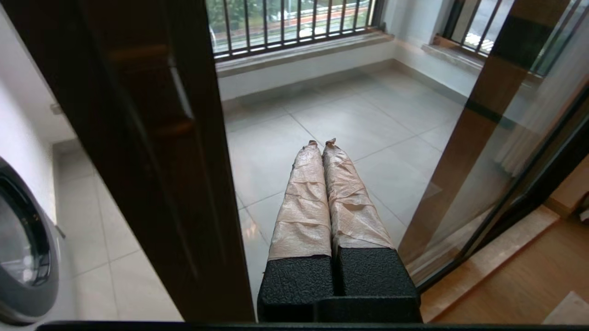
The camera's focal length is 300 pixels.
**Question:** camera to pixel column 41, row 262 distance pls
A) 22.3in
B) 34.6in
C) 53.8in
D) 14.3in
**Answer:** B

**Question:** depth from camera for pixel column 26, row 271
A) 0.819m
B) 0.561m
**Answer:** A

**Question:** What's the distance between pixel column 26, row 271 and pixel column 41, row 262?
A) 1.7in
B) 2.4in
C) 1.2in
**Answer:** B

